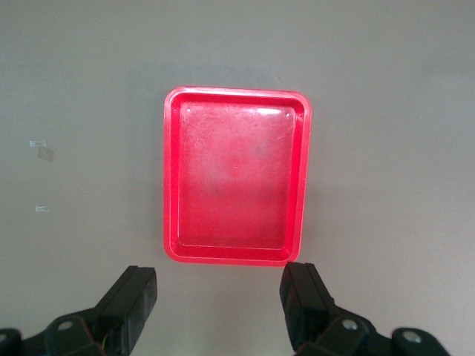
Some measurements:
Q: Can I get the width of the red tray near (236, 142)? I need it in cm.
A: 26.2cm
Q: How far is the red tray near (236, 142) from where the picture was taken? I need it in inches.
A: 21.7in
